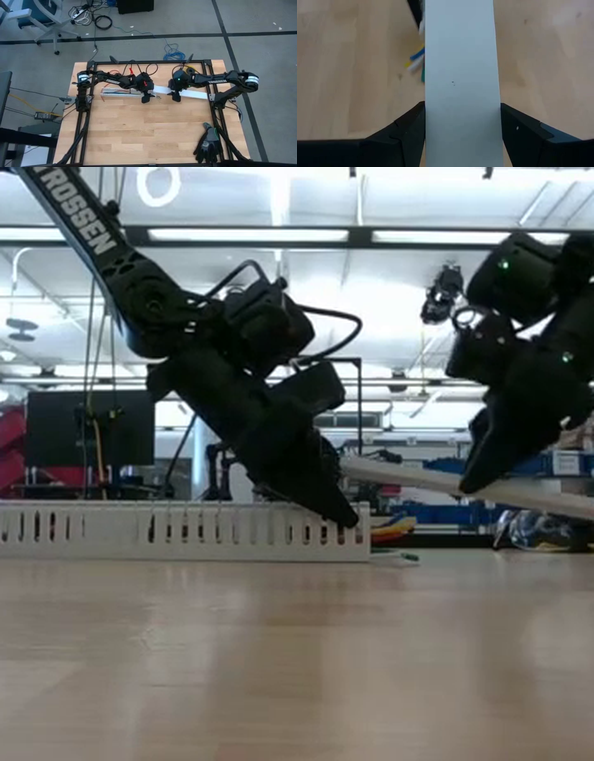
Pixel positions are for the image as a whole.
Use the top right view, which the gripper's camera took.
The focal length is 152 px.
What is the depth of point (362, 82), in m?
0.19
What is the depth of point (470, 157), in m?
0.09
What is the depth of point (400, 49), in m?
0.20
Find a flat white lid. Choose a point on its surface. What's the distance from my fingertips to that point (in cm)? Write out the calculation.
Where the fingertips would meet: at (460, 110), depth ~ 10.9 cm
Flat white lid: at (459, 69), depth ~ 10.5 cm
Ahead = object depth - fingertip depth = 10.5 - 10.9 = -0.4 cm
Right of the fingertips ~ -0.1 cm
Down from the fingertips ~ -2.8 cm
Total distance = sqrt(ahead**2 + right**2 + down**2) = sqrt((-0.4)**2 + (-0.1)**2 + (-2.8)**2) = 2.8 cm
